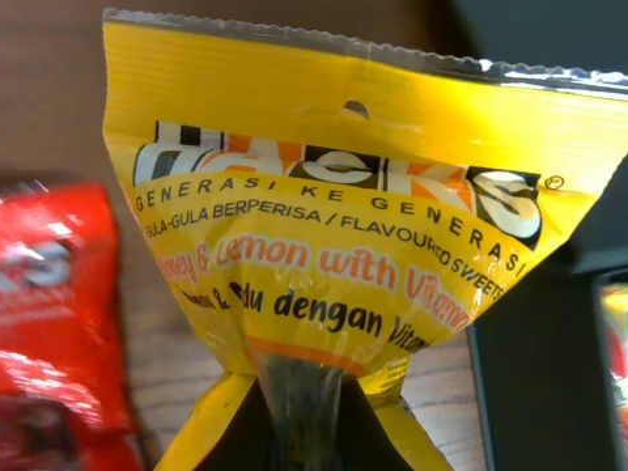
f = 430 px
(1) What's the straight distance from point [15, 436] over to the yellow packet located at [365, 195]?
Solution: roughly 0.150 metres
(2) Is point [15, 436] located more distant from the camera compared to the yellow packet located at [365, 195]? True or false?
Solution: true
(3) distance camera point [287, 372]
Solution: roughly 0.070 metres
(4) Say whether point [263, 404] sits closer to the lens than point [627, 359] does. True or false?
Solution: true
(5) Say how far point [475, 406] is from point [263, 404].
Solution: roughly 0.154 metres
